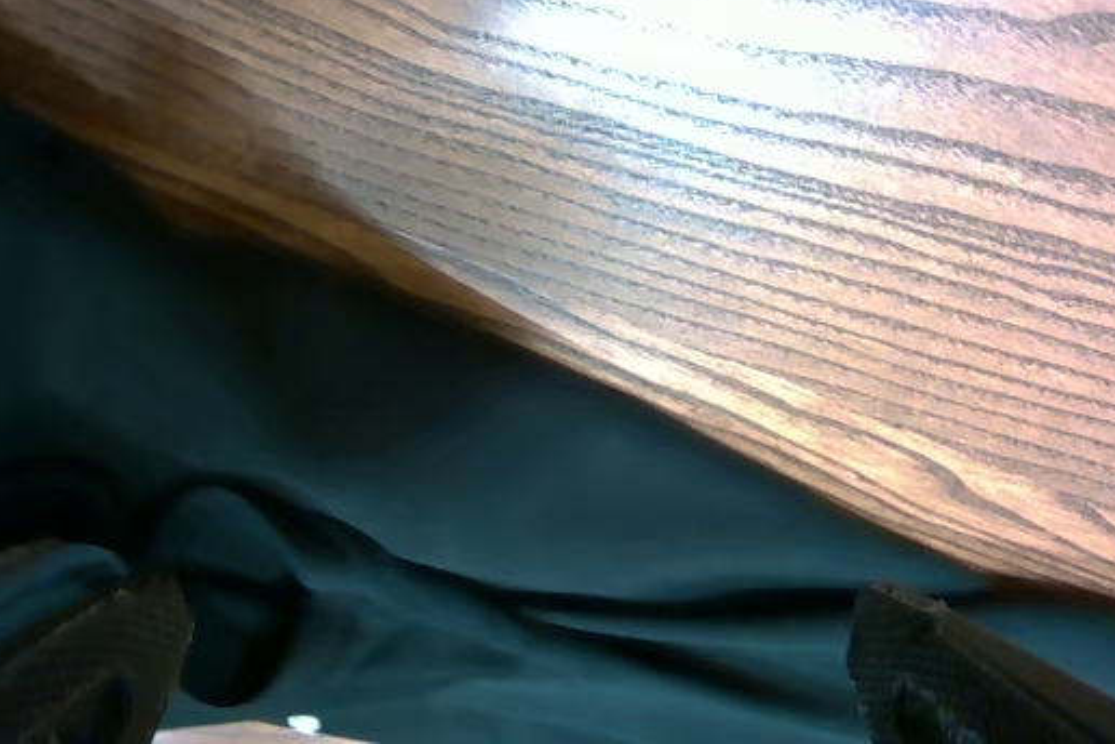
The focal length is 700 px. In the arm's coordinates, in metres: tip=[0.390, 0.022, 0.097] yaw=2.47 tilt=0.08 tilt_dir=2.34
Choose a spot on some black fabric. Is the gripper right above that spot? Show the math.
Black fabric: at (491, 563)
Going straight down, the gripper lands at: (488, 306)
Error right in the image ≈ 0.000 m
Error up in the image ≈ -0.088 m
Image right, in the arm's axes = (cos(yaw), sin(yaw)) = (cos(2.47), sin(2.47)) = (-0.783, 0.622)
Image up, in the arm's axes = (-sin(yaw), cos(yaw)) = (-0.622, -0.783)
Move = error right × image right + error up × image up = 0.000 × (-0.783, 0.622) + (-0.088) × (-0.622, -0.783) = (0.055, 0.069) m
Goal = tip + move = (0.390, 0.022) + (0.055, 0.069) = (0.445, 0.091) m
Length of the move = √(0.055² + 0.069²) = 0.088 m
Lined up (within 0.02 m)? 0.088 ≥ 0.02, so no
